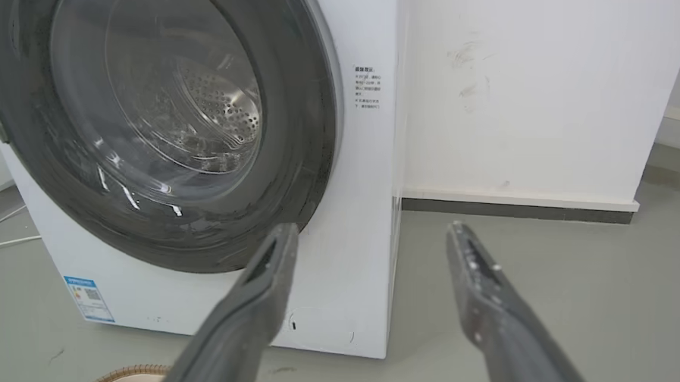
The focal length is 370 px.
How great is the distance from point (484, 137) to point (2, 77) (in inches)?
39.94

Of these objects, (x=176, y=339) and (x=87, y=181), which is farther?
(x=176, y=339)

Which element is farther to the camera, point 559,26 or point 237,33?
point 559,26

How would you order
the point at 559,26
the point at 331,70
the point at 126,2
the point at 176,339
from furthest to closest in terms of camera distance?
the point at 559,26
the point at 176,339
the point at 126,2
the point at 331,70

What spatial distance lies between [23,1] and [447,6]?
838 mm

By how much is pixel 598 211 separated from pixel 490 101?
0.48m

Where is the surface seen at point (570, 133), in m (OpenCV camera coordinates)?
(0.630, -0.160, 0.986)

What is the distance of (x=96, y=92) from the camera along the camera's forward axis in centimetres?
56.5

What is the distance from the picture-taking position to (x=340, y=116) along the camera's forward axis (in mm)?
437

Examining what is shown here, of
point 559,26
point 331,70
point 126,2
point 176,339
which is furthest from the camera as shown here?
point 559,26

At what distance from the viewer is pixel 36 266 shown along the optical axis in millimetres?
1026

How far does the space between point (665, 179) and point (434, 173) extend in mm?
917

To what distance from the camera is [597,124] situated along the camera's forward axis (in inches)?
37.72

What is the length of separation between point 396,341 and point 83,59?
694 millimetres

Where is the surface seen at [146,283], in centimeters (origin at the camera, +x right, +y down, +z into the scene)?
(-34.6, 16.6, 68.5)

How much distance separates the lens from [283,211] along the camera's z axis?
485mm

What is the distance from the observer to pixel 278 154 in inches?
18.32

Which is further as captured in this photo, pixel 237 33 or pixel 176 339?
pixel 176 339

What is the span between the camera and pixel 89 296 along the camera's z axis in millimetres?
741

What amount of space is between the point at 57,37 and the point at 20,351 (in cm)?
64.6

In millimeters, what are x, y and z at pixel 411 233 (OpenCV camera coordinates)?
(207, 123, 1068)

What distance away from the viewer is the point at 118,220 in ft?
1.89

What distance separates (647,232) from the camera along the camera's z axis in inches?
40.06
